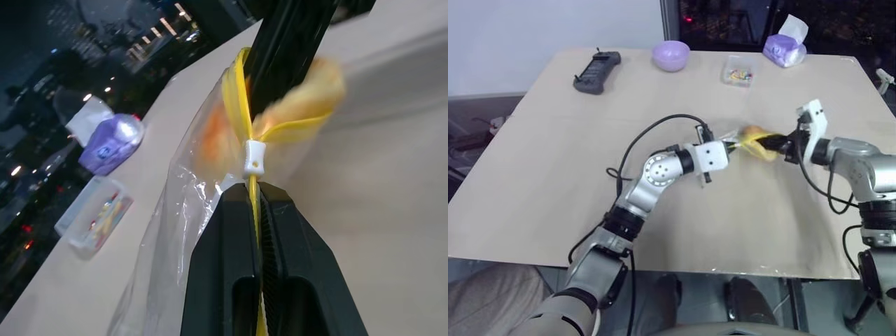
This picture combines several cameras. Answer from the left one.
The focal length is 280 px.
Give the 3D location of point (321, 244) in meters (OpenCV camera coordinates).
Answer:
(0.023, 0.018, 0.068)

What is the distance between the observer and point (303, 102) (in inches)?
4.62

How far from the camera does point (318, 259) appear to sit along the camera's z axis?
0.065 meters

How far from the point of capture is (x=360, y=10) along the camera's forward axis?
126mm

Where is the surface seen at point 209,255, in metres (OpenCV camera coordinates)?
(-0.004, 0.020, 0.067)

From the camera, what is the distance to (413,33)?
0.230 metres

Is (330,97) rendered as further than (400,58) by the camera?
No

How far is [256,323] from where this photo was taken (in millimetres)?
64

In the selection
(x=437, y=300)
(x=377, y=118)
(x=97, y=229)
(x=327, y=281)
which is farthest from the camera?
(x=97, y=229)

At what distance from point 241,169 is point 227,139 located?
0.068 feet

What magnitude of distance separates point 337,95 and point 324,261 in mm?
82

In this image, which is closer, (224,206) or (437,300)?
(224,206)

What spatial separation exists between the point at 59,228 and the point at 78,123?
0.226 metres

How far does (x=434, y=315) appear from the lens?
0.112m

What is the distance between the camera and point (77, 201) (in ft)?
1.618

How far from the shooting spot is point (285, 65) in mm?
117

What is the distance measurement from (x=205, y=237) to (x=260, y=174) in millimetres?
34

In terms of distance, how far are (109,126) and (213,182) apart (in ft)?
1.555

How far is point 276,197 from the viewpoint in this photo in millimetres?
83

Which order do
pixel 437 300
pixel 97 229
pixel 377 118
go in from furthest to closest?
pixel 97 229, pixel 377 118, pixel 437 300

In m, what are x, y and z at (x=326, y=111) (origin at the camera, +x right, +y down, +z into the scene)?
(0.044, -0.026, 0.121)

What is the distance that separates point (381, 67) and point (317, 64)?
0.467ft

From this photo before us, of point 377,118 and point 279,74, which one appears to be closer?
point 279,74
